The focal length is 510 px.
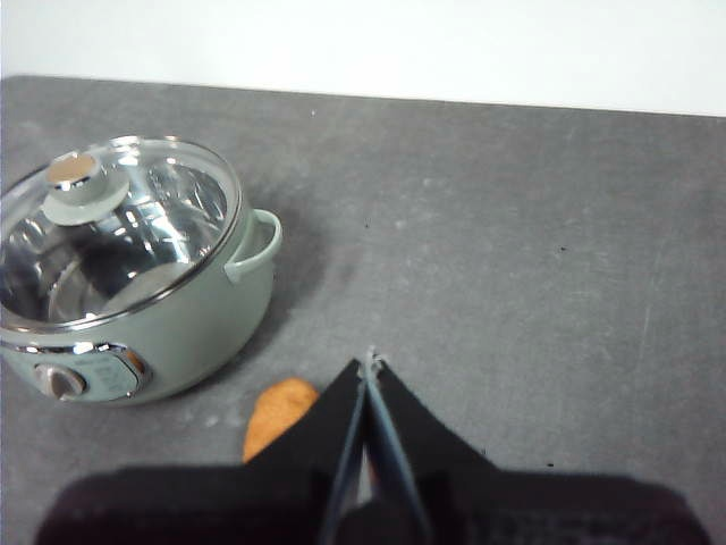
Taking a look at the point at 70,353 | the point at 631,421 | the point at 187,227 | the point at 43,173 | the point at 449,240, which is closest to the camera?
the point at 70,353

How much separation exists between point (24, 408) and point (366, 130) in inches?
20.88

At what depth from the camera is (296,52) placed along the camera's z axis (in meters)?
0.779

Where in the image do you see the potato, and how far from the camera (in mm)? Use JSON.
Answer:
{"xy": [278, 416], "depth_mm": 401}

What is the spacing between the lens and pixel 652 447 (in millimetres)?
414

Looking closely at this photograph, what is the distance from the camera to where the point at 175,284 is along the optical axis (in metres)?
0.392

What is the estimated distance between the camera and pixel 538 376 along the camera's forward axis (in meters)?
0.464

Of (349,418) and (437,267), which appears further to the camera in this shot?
(437,267)

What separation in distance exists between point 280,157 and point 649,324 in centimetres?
49.7

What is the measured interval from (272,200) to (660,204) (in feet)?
1.523

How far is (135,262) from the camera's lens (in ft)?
1.785

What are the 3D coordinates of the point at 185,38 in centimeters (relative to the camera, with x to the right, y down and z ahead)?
(-29.4, -36.7, 81.0)

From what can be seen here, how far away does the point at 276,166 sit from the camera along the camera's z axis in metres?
0.703

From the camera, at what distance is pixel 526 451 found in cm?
42.1

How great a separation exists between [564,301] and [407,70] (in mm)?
429

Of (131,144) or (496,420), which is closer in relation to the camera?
(496,420)

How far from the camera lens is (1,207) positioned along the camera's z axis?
0.450 metres

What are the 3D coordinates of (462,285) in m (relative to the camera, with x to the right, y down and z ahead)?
(0.095, 0.015, 0.539)
